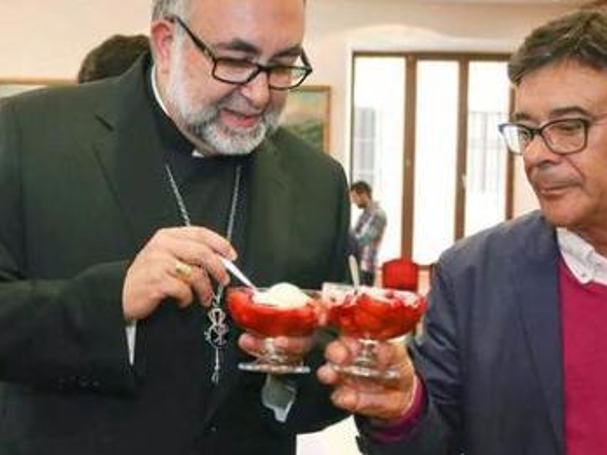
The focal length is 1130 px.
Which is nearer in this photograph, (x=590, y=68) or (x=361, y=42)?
(x=590, y=68)

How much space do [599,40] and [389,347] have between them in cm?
65

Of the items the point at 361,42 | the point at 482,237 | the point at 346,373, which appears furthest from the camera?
the point at 361,42

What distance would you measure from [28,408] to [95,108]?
0.55 m

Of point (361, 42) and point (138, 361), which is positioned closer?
point (138, 361)

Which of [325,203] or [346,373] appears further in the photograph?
[325,203]

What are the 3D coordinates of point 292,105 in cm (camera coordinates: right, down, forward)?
(-16, -155, 1477)

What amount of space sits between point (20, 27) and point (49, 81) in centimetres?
75

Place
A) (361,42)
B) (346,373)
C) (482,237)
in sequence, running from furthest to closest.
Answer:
(361,42) → (482,237) → (346,373)

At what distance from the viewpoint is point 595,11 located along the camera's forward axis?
2040mm

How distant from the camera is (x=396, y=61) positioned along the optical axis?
1577 centimetres

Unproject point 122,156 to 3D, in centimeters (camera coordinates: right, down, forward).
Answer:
(-31, -13, 197)

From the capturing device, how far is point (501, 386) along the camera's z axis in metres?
1.92

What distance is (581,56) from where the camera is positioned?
2002 mm

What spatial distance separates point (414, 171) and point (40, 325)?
14323 millimetres

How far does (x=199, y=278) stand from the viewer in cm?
171

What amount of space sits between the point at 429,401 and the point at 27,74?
12.6 meters

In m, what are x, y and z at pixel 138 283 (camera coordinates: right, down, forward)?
(-0.25, 0.08, 1.72)

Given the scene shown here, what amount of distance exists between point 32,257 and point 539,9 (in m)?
14.2

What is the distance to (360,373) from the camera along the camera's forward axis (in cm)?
175

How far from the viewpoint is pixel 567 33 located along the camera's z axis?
2.01 m

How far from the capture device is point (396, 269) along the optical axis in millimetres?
14957

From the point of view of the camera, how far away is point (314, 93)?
1466cm
